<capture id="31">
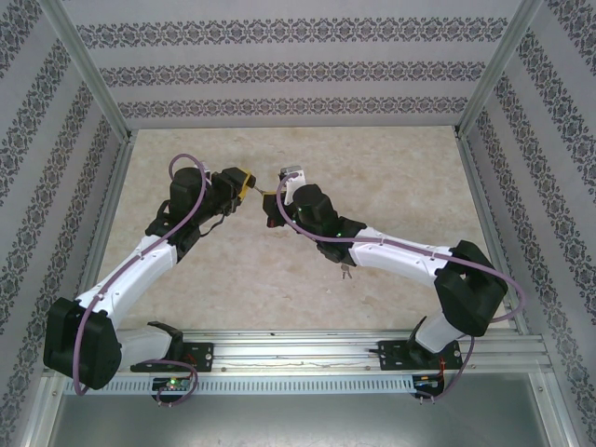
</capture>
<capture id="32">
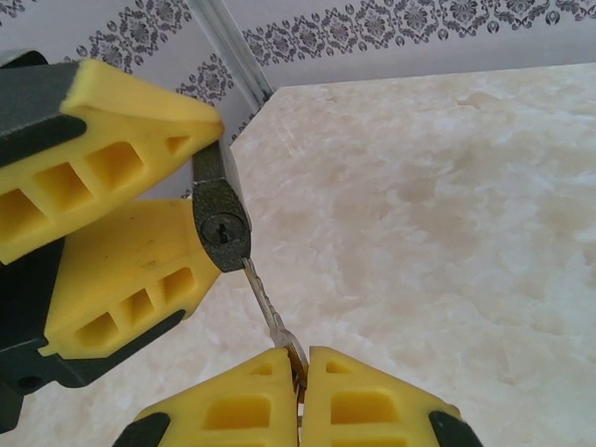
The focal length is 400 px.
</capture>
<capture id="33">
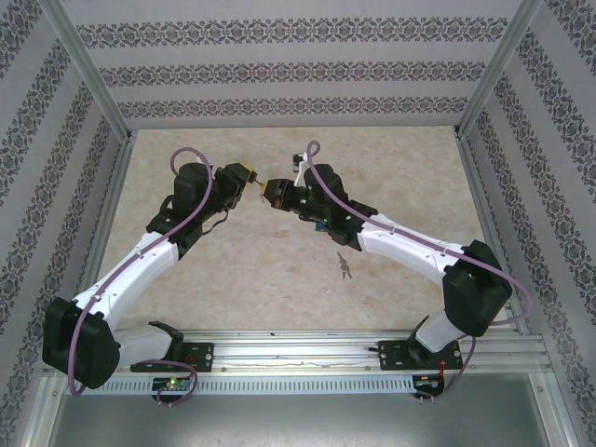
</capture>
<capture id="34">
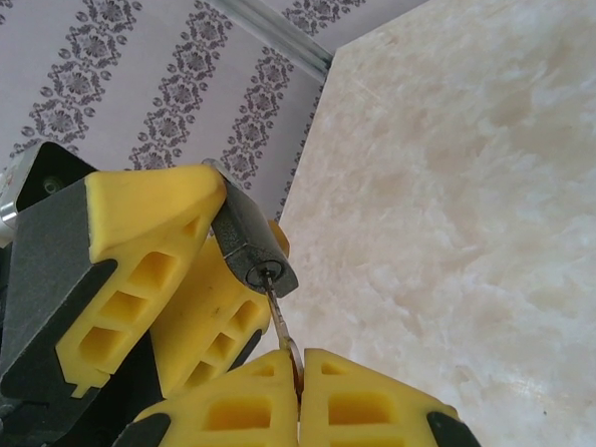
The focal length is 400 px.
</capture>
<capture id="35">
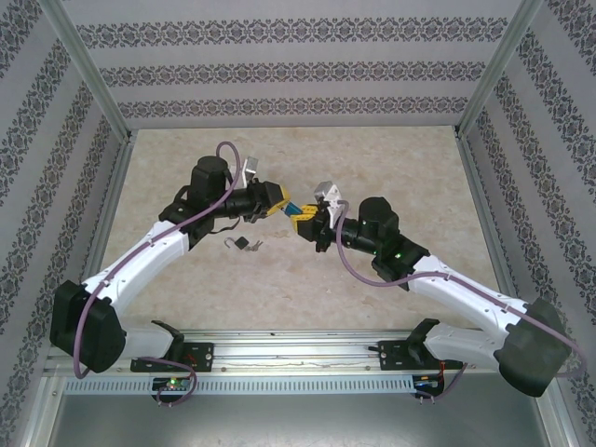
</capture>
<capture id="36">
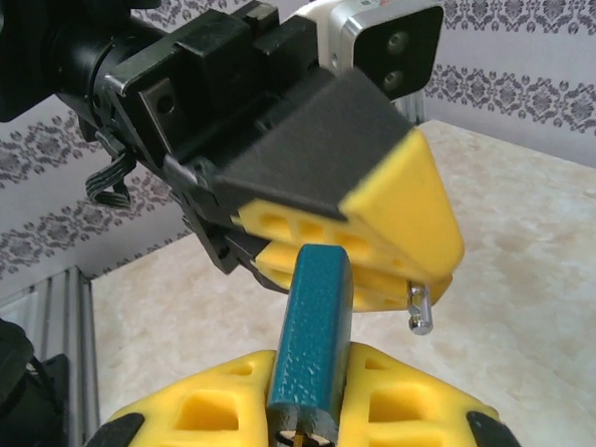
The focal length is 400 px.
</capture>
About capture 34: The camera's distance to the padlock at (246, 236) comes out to 10.3 cm.
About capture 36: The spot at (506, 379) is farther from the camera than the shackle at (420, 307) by 23.0 cm.
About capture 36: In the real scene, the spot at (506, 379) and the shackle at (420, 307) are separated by 29.5 cm, point to point.
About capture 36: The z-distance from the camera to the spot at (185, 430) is 6.0 cm.
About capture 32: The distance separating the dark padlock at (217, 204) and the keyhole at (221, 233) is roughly 0.9 cm.
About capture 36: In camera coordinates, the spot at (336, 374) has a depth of 7.0 cm.
